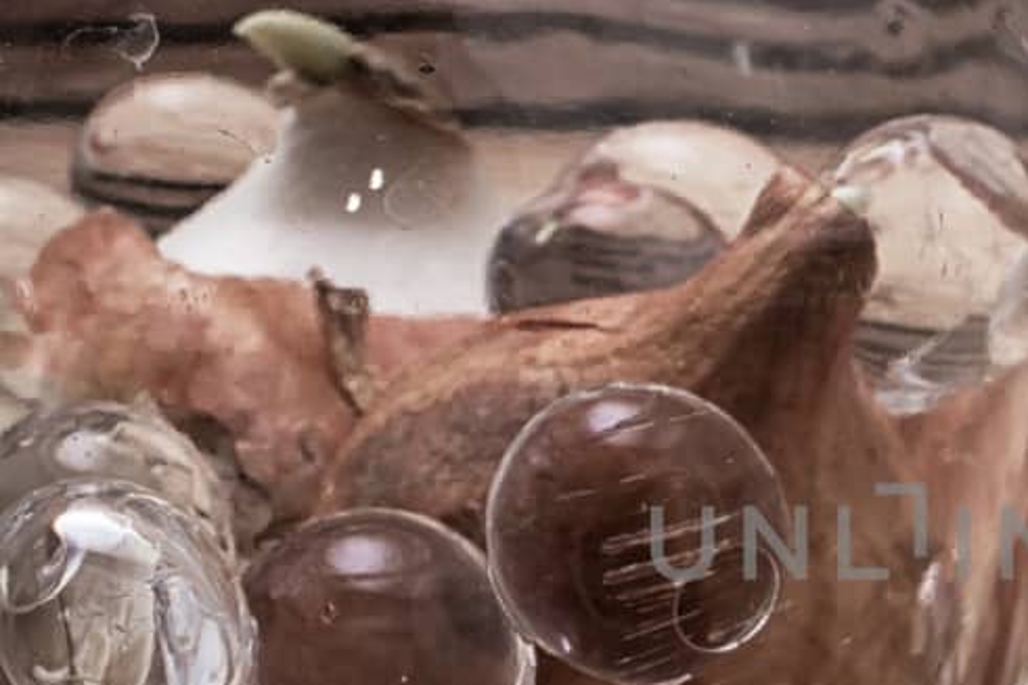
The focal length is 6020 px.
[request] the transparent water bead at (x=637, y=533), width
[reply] 0.6 inches.
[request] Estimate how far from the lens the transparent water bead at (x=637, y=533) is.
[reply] 11.5 inches.
